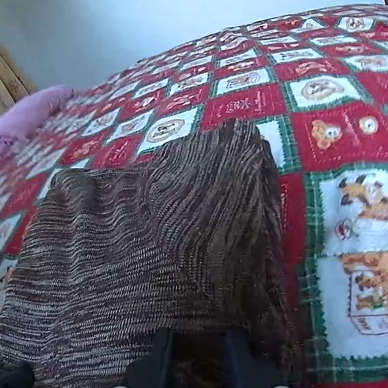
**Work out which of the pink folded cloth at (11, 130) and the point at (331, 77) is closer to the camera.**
the point at (331, 77)

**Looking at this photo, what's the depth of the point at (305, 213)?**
approx. 17.9 cm

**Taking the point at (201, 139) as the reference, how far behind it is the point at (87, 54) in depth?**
approx. 163.6 cm

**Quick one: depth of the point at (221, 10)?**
approx. 169.7 cm

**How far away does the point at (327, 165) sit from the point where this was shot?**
approx. 20.8 cm

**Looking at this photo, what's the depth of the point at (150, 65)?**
approx. 94.2 cm

